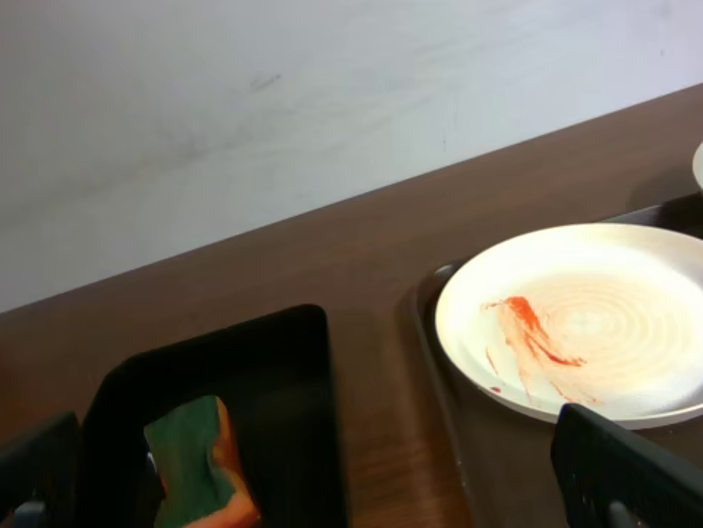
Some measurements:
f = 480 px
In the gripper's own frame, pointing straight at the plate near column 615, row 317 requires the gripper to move down.
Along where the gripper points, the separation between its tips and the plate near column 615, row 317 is 19 centimetres.
